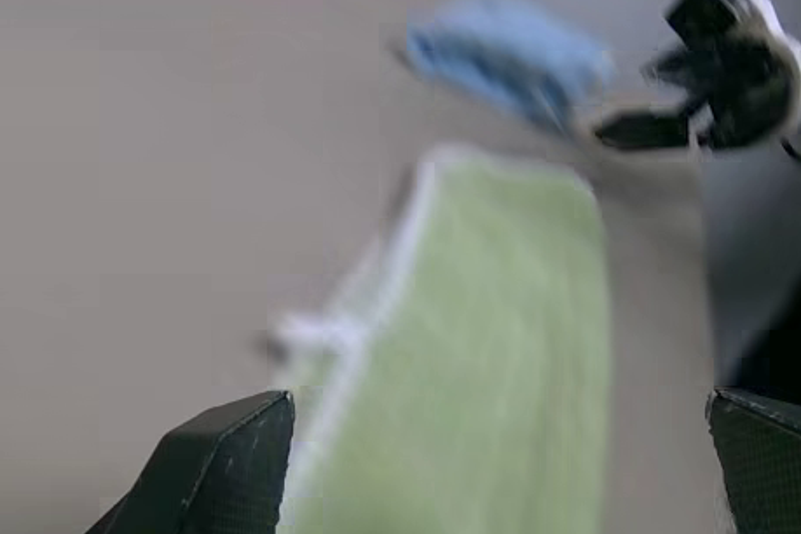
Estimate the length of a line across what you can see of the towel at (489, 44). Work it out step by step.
Real size ≈ 14.5 cm
Opposite edges: (428, 19), (600, 92)
Apparent size = √((600 - 428)² + (92 - 19)²) = 187 px
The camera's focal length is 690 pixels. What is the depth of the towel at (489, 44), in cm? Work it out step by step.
Depth = focal length · real size / apparent size = 690 · 14.5 / 187 = 53.5 cm
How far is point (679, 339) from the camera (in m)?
0.37
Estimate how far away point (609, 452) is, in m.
0.28
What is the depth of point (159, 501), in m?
0.07
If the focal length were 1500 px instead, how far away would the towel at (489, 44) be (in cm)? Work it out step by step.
Depth = focal length · real size / apparent size = 1500 · 14.5 / 187 = 116.3 cm
